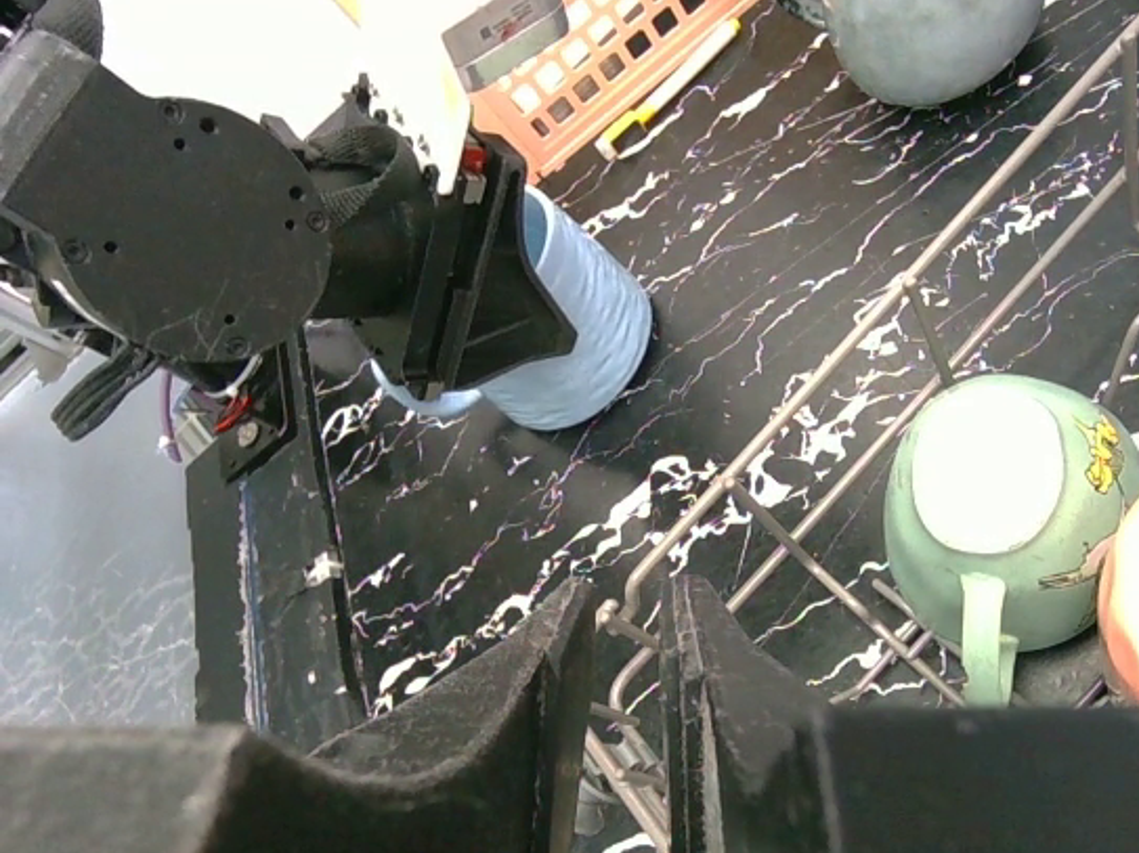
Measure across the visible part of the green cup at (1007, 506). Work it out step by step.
True size: about 8.8 cm
Edges: (954, 644), (1054, 384)
Apparent size = sqrt((1054 - 954)^2 + (644 - 384)^2) = 279 px
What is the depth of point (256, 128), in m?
0.18
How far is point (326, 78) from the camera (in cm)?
76.7
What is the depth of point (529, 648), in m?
0.10
